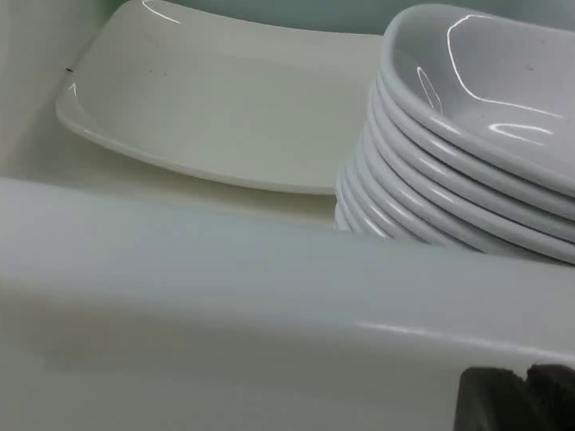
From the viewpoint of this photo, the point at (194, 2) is 0.588 meters away.
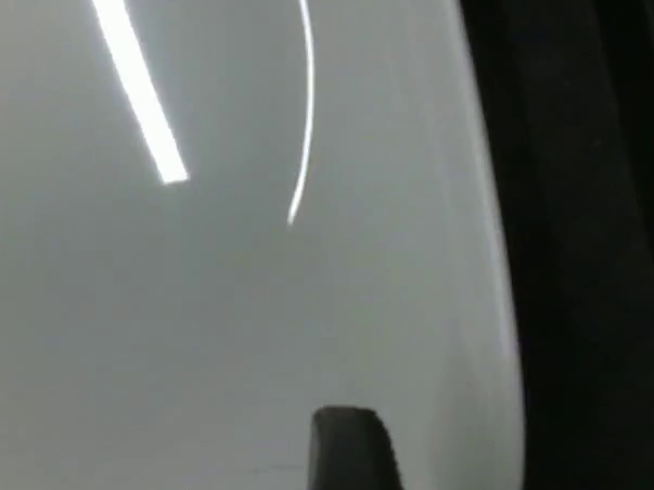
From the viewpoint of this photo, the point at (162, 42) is 0.172 meters away.
